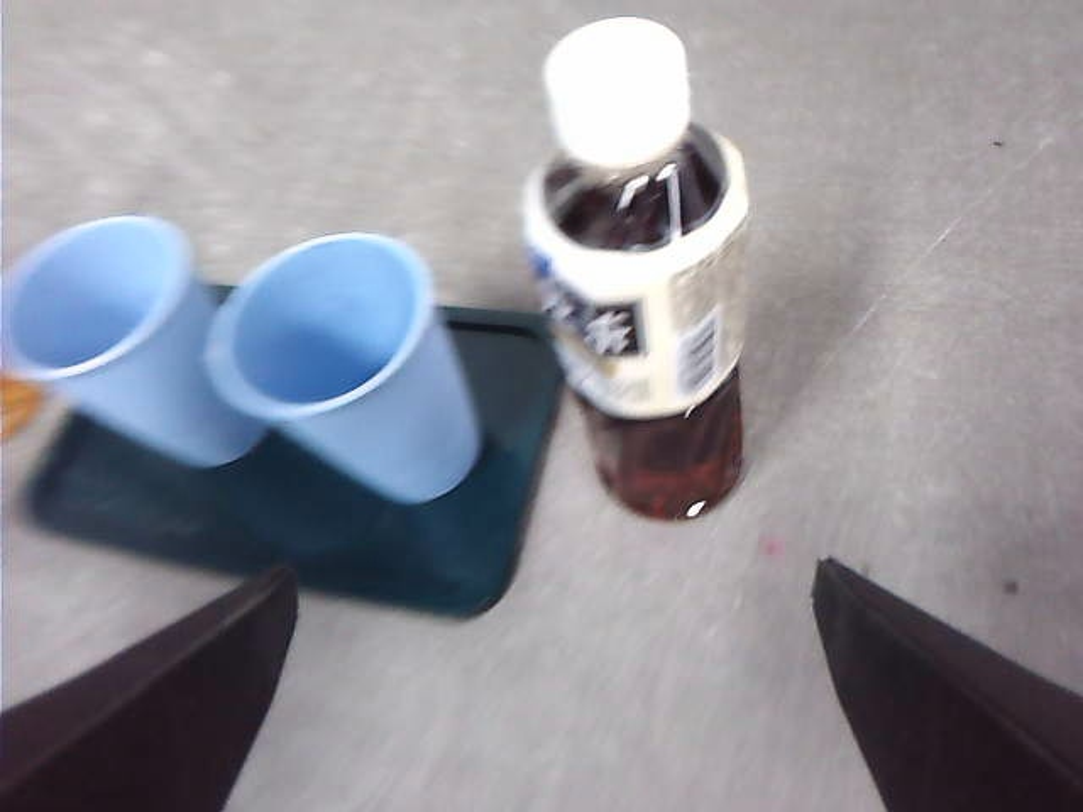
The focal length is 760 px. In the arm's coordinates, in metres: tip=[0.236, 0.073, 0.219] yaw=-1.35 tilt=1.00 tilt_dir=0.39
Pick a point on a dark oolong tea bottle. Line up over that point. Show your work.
Dark oolong tea bottle: at (643, 320)
Where the gripper would land: (687, 789)
Offset right in the picture ≈ 0.012 m (measured parallel to the ground, though from here the point appears left of the landing spot)
Offset up in the picture ≈ 0.091 m
Picture right, in the arm's axes = (cos(yaw), sin(yaw)) = (cos(-1.35), sin(-1.35)) = (0.219, -0.976)
Picture up, in the arm's axes = (-sin(yaw), cos(yaw)) = (0.976, 0.219)
Move = offset right * picture right + offset up * picture up = 0.012 * (0.219, -0.976) + 0.091 * (0.976, 0.219) = (0.091, 0.008) m
Goal = tip + move = (0.236, 0.073) + (0.091, 0.008) = (0.327, 0.081) m
Length of the move = sqrt(0.091^2 + 0.008^2) = 0.091 m
Lined up before the move (within 0.02 m)? 0.091 >= 0.02, so no
